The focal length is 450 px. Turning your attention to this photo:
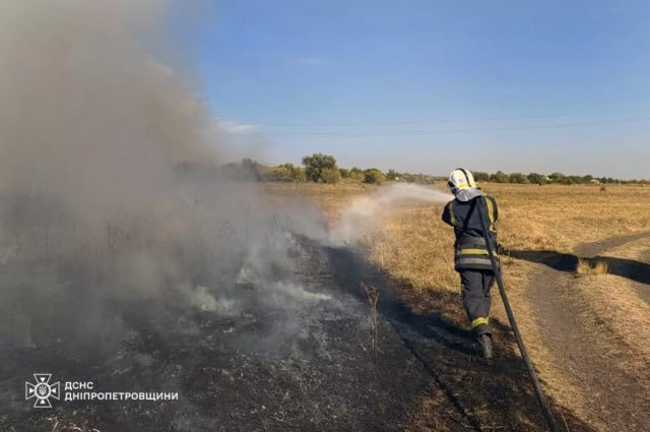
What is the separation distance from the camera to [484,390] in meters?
4.96

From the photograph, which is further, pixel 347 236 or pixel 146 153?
pixel 347 236

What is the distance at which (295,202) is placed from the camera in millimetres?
23781

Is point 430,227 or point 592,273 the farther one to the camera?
point 430,227

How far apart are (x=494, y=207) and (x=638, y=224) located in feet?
71.6

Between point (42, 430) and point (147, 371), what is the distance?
1254mm

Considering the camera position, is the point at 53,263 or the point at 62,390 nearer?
the point at 62,390

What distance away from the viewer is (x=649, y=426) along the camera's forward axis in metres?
4.49

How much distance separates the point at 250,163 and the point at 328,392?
1557 centimetres

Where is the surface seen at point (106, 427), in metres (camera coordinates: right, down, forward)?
(-1.98, 1.91, 4.06)

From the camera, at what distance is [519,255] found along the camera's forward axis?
45.5 ft

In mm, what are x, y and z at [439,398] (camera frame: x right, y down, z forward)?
(1224, 1958, 4809)

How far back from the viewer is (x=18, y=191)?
11.4m

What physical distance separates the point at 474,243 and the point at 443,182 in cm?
5388

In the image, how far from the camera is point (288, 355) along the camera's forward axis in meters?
5.76

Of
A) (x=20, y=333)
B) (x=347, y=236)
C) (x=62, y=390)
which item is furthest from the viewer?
(x=347, y=236)

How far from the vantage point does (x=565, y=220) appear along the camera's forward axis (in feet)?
79.6

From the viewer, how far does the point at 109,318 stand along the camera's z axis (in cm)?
679

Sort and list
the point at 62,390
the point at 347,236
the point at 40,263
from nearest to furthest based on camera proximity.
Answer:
the point at 62,390
the point at 40,263
the point at 347,236

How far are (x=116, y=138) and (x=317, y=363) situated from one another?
9.48 m

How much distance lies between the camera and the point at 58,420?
4133 millimetres

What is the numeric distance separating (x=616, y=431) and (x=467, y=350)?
2015 mm

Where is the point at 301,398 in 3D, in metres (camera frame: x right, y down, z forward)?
(-0.25, 1.92, 4.71)
